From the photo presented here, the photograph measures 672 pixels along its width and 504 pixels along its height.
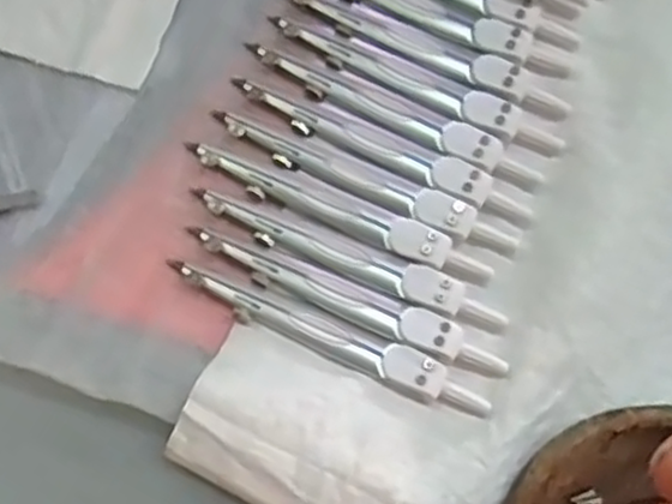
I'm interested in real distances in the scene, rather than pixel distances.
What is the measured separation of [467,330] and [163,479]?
12.4 cm

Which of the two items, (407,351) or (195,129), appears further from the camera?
(195,129)

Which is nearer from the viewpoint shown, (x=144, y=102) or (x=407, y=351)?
(x=407, y=351)

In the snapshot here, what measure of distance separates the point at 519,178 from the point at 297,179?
8.8cm

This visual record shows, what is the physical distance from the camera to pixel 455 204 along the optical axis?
32.4cm

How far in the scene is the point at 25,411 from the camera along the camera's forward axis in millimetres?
304

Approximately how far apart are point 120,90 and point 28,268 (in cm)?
8.2

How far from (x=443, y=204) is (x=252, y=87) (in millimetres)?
93

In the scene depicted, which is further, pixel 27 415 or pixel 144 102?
pixel 144 102

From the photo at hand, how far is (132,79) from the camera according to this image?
34.9 centimetres

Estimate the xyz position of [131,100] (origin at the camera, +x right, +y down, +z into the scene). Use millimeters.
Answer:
(-85, -63, 347)

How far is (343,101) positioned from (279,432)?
0.137 m

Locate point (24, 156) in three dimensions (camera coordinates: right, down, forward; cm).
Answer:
(-12.7, -3.9, 34.3)

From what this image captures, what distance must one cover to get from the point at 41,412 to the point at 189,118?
12.8cm

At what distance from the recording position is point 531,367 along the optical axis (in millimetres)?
303

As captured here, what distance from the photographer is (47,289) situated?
322 millimetres

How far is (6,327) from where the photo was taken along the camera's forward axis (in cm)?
31.1

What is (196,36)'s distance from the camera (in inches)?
13.88

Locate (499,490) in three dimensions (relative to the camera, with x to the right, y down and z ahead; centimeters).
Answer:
(5.7, 8.3, 29.4)

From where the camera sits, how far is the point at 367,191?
0.330 m

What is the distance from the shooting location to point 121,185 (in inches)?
13.30
